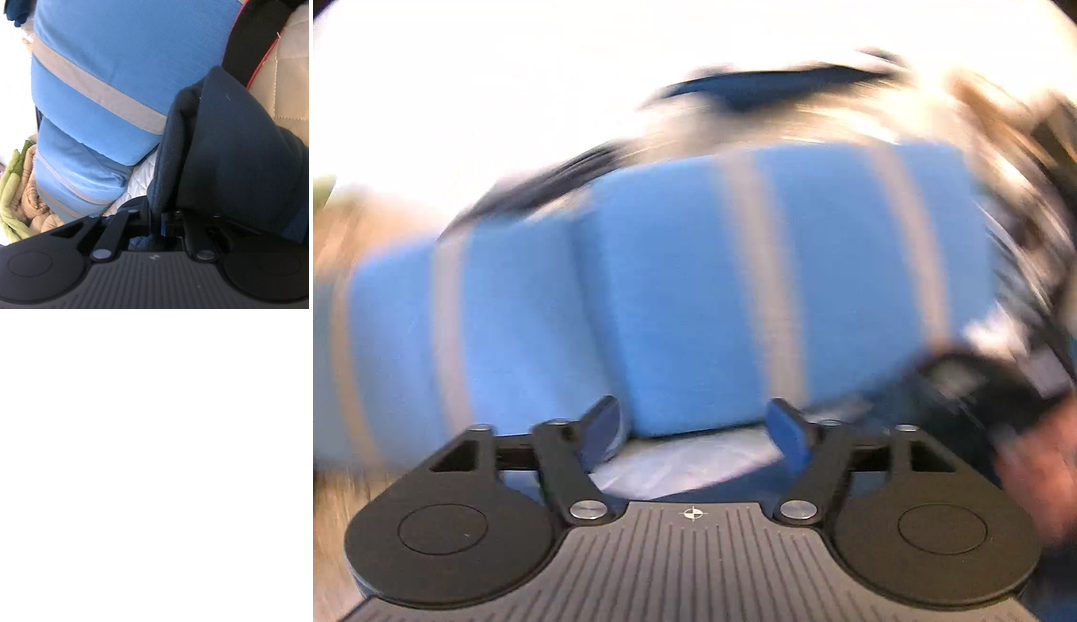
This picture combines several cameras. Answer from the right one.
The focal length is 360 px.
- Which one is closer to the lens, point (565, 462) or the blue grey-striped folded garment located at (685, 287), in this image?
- point (565, 462)
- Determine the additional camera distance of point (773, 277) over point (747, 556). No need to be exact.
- 31 cm
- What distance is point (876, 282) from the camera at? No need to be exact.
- 36 cm
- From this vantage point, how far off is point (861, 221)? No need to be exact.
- 36 cm
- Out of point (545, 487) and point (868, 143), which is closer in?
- point (545, 487)
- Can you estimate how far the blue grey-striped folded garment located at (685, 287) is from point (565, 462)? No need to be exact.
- 30 cm
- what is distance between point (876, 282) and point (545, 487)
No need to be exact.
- 39 cm
